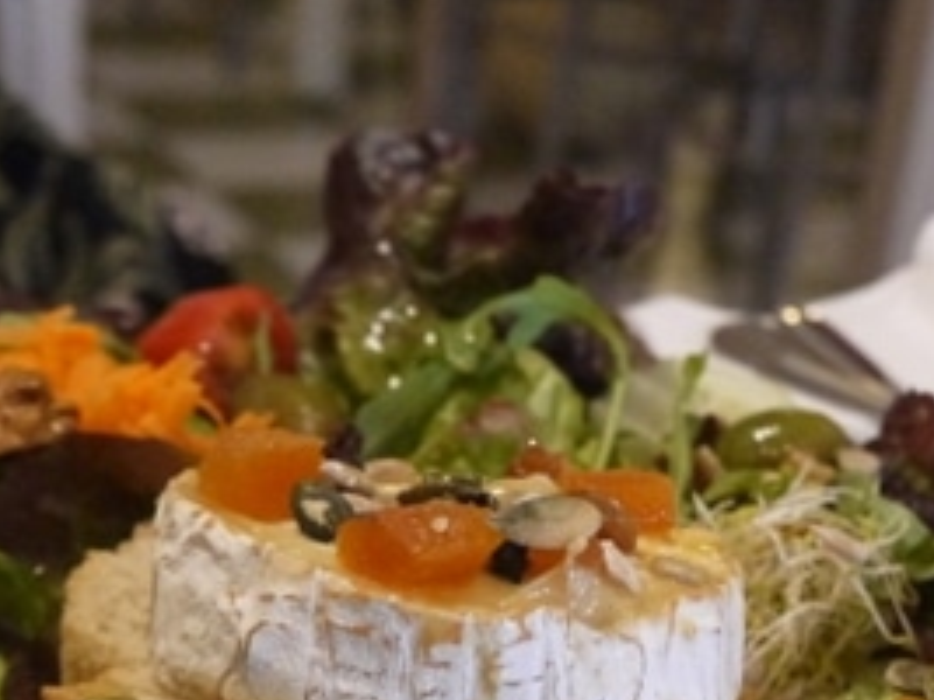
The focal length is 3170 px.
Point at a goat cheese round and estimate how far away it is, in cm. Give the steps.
Position in the image: (453, 656)
Edges: (152, 621), (739, 684)
Apparent size = sqrt((739 - 152)**2 + (684 - 621)**2) = 590 px
Actual size ~ 7.7 cm
Depth = focal length * actual size / apparent size = 3170 * 7.7 / 590 = 41.4 cm
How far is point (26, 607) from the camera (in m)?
0.465
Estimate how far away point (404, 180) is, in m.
0.547
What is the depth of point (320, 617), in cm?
40.8
